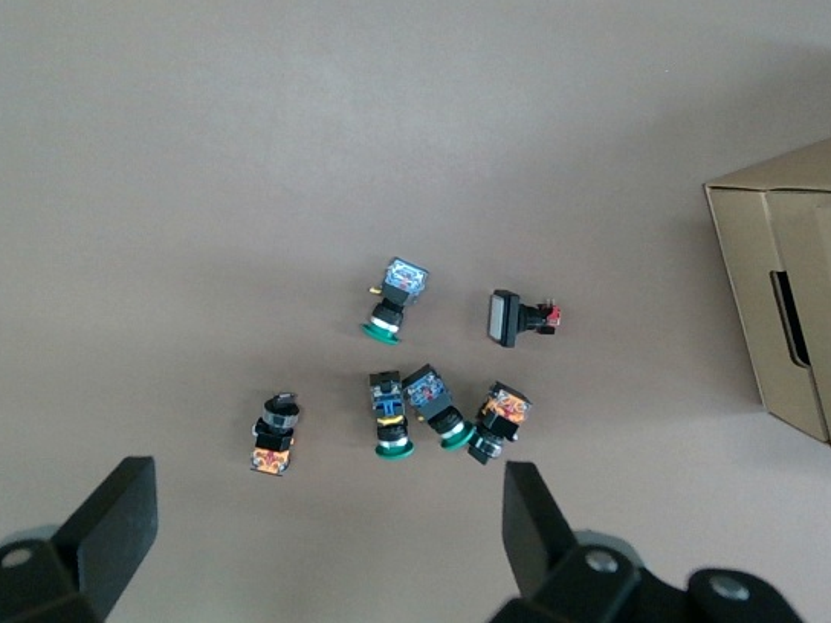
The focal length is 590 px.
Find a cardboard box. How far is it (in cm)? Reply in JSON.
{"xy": [787, 211], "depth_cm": 45.7}
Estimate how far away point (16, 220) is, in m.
0.56
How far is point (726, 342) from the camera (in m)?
0.58
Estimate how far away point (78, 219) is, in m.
0.56
